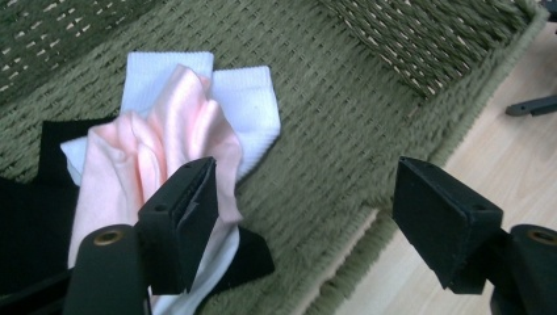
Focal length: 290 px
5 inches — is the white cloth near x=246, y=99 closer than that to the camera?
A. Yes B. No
B.

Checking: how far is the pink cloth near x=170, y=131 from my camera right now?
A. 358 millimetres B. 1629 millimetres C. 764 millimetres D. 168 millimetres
D.

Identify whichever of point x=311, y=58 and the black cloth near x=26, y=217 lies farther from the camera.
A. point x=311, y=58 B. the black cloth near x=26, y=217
A.

